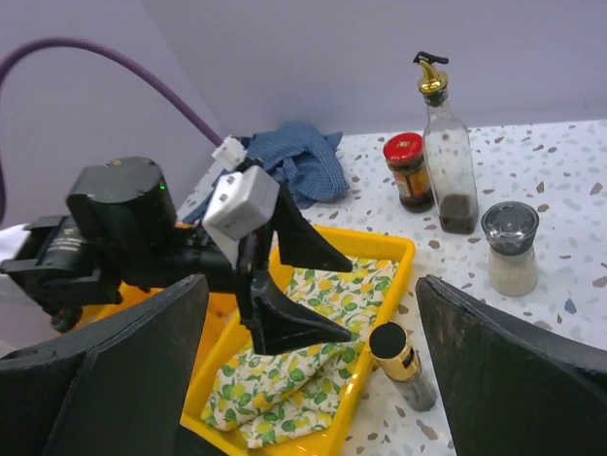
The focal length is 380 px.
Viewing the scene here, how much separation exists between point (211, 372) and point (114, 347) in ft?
1.80

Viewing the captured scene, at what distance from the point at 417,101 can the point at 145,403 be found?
0.84 m

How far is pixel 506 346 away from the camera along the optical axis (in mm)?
76

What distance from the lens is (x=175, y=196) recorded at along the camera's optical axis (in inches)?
41.77

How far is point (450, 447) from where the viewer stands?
437 mm

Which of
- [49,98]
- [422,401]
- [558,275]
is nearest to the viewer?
[422,401]

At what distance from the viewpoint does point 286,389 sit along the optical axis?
51.7cm

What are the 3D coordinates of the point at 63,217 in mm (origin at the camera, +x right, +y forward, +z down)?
(-217, 348, -10)

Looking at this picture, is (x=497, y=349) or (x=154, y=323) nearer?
(x=497, y=349)

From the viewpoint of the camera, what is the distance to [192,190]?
108.8cm

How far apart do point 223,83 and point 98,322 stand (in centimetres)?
103.7

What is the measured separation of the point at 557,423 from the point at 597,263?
0.57m

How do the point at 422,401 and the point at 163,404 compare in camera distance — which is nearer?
the point at 163,404

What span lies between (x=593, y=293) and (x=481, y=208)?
0.690 feet

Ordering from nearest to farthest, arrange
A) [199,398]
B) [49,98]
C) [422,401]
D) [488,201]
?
[422,401] < [199,398] < [488,201] < [49,98]

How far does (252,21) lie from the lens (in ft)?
2.78

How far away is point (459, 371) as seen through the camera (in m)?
0.10

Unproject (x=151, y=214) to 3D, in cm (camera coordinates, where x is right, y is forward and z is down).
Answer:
(-11.2, 28.4, -1.0)

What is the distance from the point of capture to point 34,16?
0.77 metres

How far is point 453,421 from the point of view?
0.11 metres

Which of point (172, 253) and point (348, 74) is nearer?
point (172, 253)

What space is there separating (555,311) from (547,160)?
287mm

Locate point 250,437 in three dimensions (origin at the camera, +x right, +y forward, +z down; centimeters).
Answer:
(-7.3, 51.9, 28.7)
